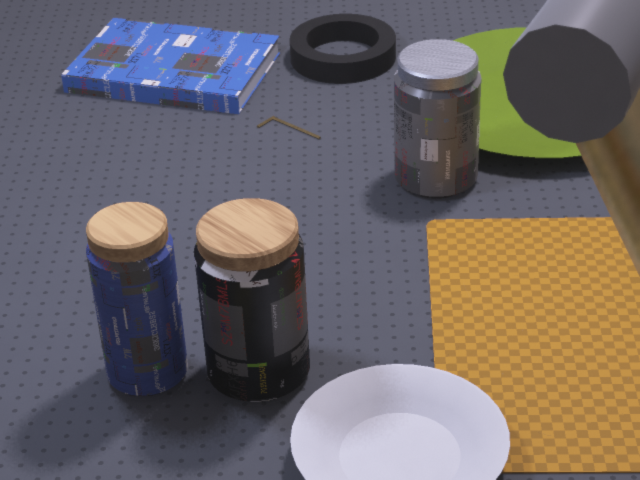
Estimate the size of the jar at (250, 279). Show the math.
Physical size ~ 14.9 cm
Edges: (245, 198), (258, 401)
Size in the image = sqrt((258 - 245)**2 + (401 - 198)**2) = 203 px
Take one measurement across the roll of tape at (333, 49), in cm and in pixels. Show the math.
Physical size ~ 10.8 cm
Edges: (290, 49), (395, 49)
Size in the image = 395 - 290 = 105 px
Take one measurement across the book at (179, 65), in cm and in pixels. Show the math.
Physical size ~ 19.4 cm
Edges: (79, 55), (264, 75)
Size in the image = sqrt((264 - 79)**2 + (75 - 55)**2) = 186 px
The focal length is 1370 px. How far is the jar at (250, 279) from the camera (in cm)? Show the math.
Depth = focal length * physical size / size in the image = 1370 * 14.9 / 203 = 100.6 cm
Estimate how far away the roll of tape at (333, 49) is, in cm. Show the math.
Depth = focal length * physical size / size in the image = 1370 * 10.8 / 105 = 140.9 cm
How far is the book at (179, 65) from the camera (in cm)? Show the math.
Depth = focal length * physical size / size in the image = 1370 * 19.4 / 186 = 142.9 cm
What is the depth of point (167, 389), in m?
1.013
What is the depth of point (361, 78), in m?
1.390
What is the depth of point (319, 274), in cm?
113.2
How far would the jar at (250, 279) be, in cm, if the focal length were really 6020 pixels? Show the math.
Depth = focal length * physical size / size in the image = 6020 * 14.9 / 203 = 441.9 cm
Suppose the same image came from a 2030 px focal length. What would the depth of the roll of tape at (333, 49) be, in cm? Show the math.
Depth = focal length * physical size / size in the image = 2030 * 10.8 / 105 = 208.8 cm
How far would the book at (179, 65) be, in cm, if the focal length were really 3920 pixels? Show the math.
Depth = focal length * physical size / size in the image = 3920 * 19.4 / 186 = 408.9 cm
